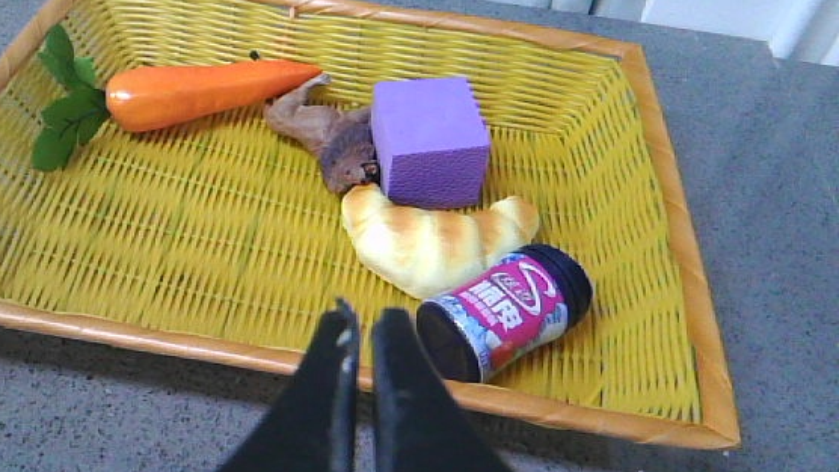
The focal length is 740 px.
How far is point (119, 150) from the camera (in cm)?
47.8
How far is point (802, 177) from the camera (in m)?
0.538
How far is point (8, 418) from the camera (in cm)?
35.6
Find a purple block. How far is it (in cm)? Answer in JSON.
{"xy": [432, 139], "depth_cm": 42.7}
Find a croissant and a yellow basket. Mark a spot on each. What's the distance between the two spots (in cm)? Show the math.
Croissant: at (427, 252), depth ≈ 39.7 cm
Yellow basket: at (193, 239), depth ≈ 43.4 cm
Difference in the image plane ≈ 13.4 cm
Depth difference = 43.4 − 39.7 = 3.7 cm
Distance = √(difference in the image plane² + depth difference²) = √(13.4² + 3.7²) = 13.9 cm
